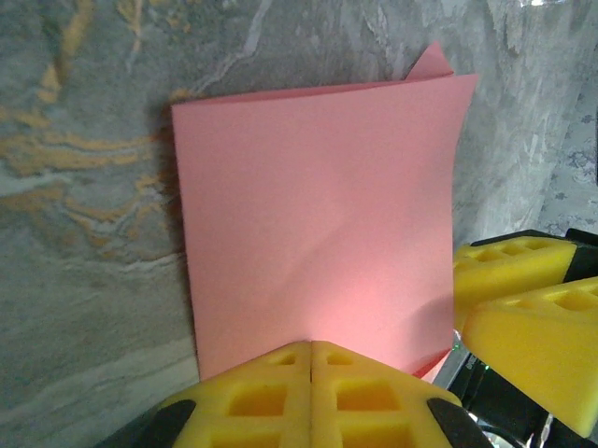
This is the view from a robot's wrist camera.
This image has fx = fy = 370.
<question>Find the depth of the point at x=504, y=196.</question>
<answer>Approx. 25.9 centimeters</answer>
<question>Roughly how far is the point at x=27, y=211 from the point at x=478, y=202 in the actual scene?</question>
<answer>Approx. 20.7 centimeters</answer>
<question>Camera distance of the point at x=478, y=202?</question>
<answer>Approx. 20.2 centimeters</answer>
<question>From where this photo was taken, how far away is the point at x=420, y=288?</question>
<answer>Approx. 12.7 centimeters</answer>
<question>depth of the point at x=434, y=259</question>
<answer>Approx. 12.8 centimeters</answer>
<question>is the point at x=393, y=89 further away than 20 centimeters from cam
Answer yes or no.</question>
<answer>No</answer>
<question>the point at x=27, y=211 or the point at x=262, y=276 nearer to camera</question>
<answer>The point at x=27, y=211</answer>
